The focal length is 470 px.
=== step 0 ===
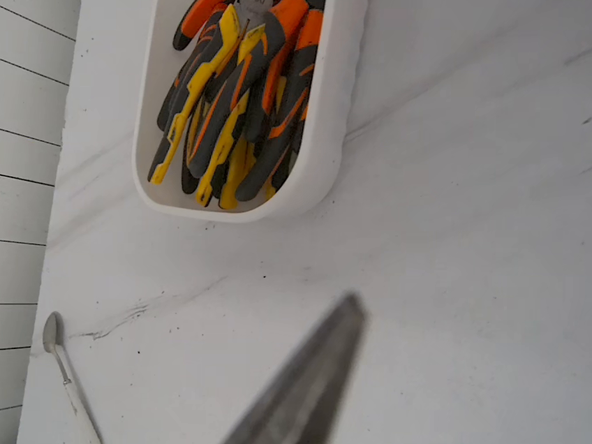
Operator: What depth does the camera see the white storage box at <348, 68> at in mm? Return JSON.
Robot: {"value_mm": 324}
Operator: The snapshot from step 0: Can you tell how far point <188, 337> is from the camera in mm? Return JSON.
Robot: {"value_mm": 401}
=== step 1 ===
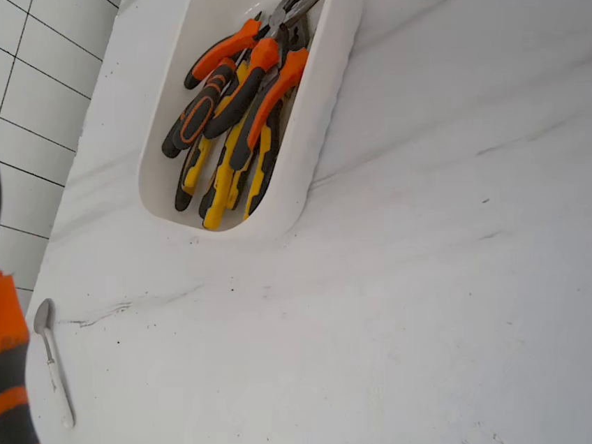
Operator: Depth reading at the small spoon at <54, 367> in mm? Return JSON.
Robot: {"value_mm": 519}
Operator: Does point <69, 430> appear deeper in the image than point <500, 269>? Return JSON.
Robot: {"value": true}
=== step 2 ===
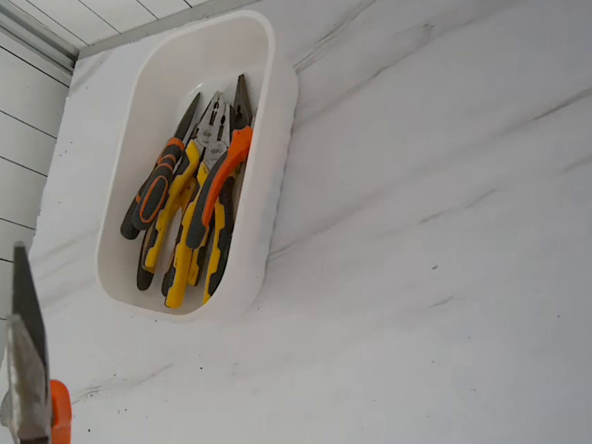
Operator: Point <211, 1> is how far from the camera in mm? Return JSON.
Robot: {"value_mm": 542}
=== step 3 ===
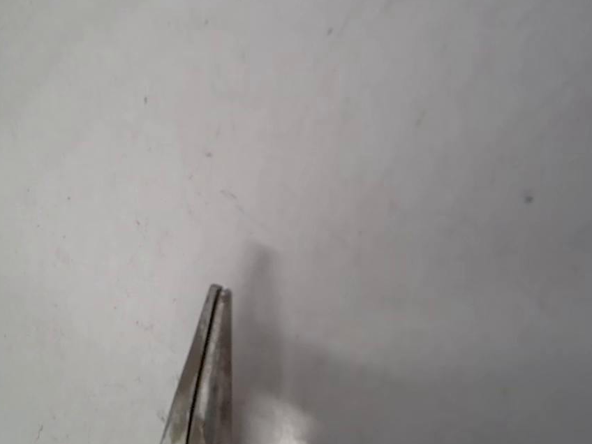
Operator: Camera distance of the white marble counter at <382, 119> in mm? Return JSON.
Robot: {"value_mm": 93}
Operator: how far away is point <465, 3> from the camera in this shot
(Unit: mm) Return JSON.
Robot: {"value_mm": 87}
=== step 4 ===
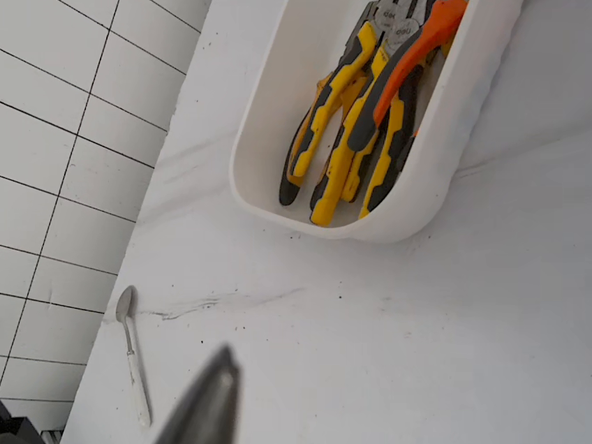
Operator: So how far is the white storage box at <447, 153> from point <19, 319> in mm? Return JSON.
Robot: {"value_mm": 558}
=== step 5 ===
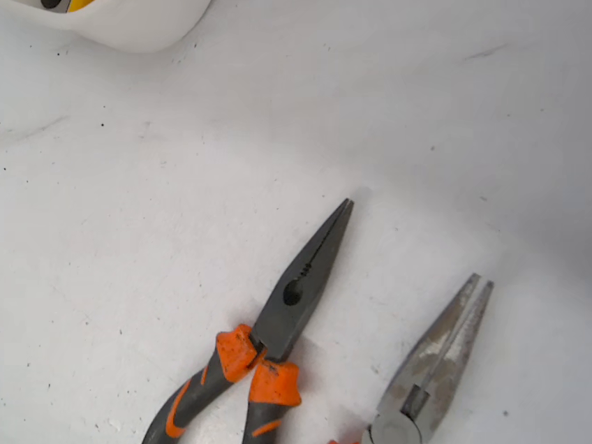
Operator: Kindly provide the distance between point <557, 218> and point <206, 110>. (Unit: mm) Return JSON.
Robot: {"value_mm": 154}
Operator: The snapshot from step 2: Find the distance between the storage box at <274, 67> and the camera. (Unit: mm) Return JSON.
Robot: {"value_mm": 373}
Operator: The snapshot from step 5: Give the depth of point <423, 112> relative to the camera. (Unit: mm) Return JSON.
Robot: {"value_mm": 209}
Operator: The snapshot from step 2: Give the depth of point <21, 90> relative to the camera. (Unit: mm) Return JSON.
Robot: {"value_mm": 635}
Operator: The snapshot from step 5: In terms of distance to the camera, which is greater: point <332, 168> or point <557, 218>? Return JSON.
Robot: {"value": "point <332, 168>"}
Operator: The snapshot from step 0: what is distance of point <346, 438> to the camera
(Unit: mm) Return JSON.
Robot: {"value_mm": 319}
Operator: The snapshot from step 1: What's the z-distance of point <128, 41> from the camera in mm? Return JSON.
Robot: {"value_mm": 618}
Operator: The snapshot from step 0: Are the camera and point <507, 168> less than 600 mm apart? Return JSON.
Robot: {"value": true}
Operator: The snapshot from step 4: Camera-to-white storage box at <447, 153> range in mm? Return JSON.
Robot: {"value_mm": 318}
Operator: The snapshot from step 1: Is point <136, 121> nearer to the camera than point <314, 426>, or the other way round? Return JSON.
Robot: {"value": "point <314, 426>"}
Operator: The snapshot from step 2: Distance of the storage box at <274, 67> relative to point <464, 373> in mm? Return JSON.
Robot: {"value_mm": 234}
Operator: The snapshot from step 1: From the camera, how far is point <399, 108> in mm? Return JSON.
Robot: {"value_mm": 390}
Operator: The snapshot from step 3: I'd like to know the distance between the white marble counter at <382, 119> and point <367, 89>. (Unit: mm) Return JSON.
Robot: {"value_mm": 6}
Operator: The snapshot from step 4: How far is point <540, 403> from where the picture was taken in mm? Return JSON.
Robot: {"value_mm": 283}
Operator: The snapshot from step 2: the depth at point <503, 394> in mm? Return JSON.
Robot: {"value_mm": 305}
